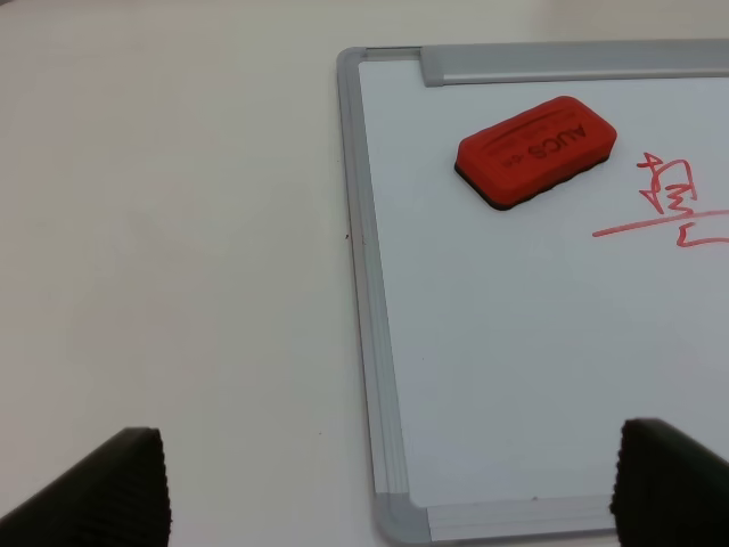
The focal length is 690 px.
- Quick sanity check: the whiteboard at (478, 377) more than 30 inches out from the camera? Write 1 for yes and 0 for no.
= 0
- Which sits in front relative to the camera, the eraser at (535, 152) or pixel (35, 30)?
= eraser at (535, 152)
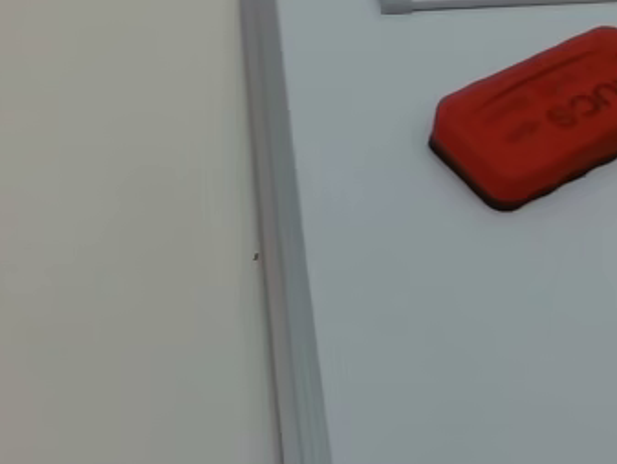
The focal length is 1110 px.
- Quick sanity check: the red eraser at (559, 116) more than 31 inches out from the camera? Write 1 for yes and 0 for no.
= 0
- Which sits in front relative to the camera, pixel (200, 11) or pixel (475, 171)?
= pixel (475, 171)
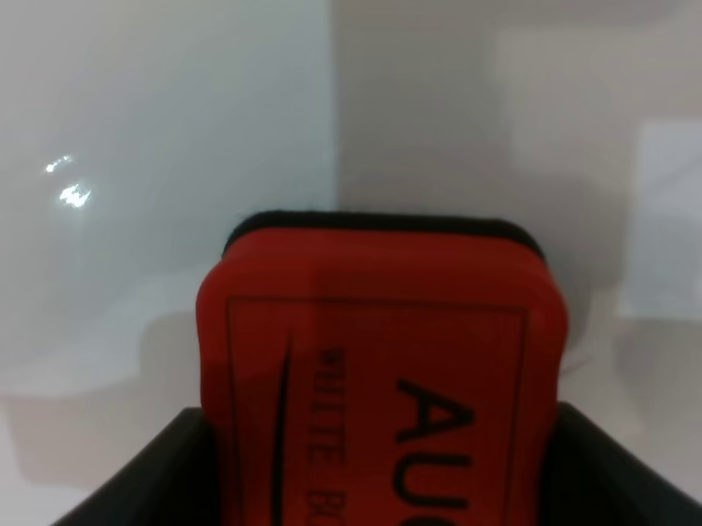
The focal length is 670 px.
- Quick sanity check: the eraser at (383, 373) more than 8.7 inches out from the camera? Write 1 for yes and 0 for no.
= 0
